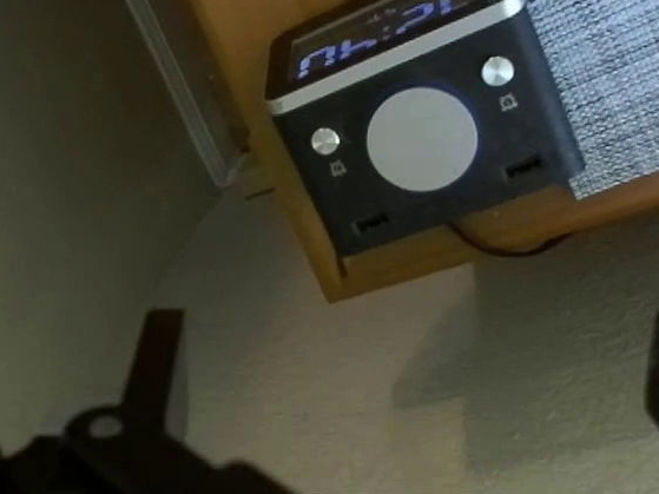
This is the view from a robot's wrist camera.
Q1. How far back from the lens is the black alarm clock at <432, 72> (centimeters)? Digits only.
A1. 30.0

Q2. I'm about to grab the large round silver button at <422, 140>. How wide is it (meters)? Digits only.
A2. 0.039

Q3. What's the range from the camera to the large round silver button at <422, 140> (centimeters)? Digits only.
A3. 30.8

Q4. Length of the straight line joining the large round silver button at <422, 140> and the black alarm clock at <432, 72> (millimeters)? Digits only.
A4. 24

